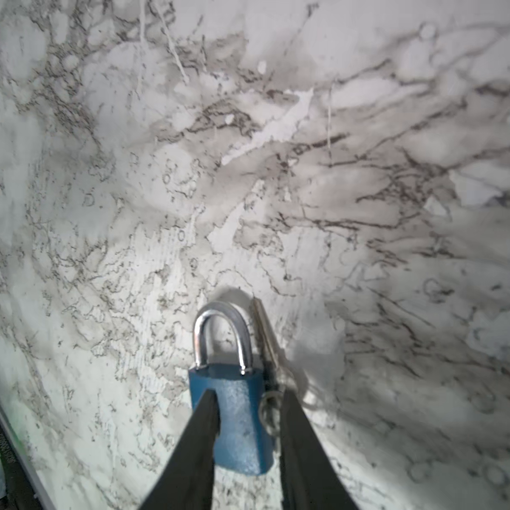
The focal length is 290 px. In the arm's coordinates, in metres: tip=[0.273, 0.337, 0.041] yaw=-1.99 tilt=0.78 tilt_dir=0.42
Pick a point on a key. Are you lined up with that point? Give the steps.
Key: pixel (262, 328)
Spot straight below the gripper: (283, 380)
Offset right in the image: about -0.010 m
Offset up in the image: about 0.017 m
Image right, in the arm's axes = (cos(yaw), sin(yaw)) = (cos(-1.99), sin(-1.99)) = (-0.407, -0.913)
Image up, in the arm's axes = (-sin(yaw), cos(yaw)) = (0.913, -0.407)
Move = offset right * image right + offset up * image up = -0.010 * (-0.407, -0.913) + 0.017 * (0.913, -0.407) = (0.020, 0.002) m
Goal = tip + move = (0.273, 0.337) + (0.020, 0.002) = (0.293, 0.339) m
Distance to move = sqrt(0.020^2 + 0.002^2) = 0.02010 m
Lined up (within 0.02 m)? 0.02010 >= 0.02, so no
